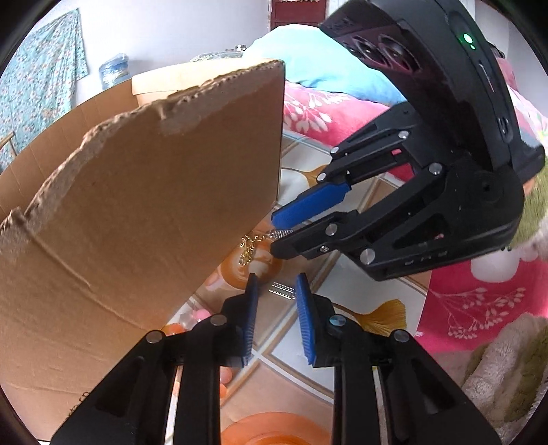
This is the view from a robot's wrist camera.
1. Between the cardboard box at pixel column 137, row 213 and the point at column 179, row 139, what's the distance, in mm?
Approximately 30 mm.
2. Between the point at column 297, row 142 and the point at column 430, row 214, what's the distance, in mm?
Approximately 186 mm.
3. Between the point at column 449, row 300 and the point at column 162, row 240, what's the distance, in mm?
Approximately 421 mm.
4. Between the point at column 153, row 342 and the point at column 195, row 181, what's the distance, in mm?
Approximately 67 mm.
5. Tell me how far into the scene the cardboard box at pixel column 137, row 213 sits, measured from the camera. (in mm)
Approximately 63 mm.
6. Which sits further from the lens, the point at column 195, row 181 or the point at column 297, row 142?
The point at column 297, row 142.
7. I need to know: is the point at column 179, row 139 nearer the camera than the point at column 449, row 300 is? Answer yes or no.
Yes.
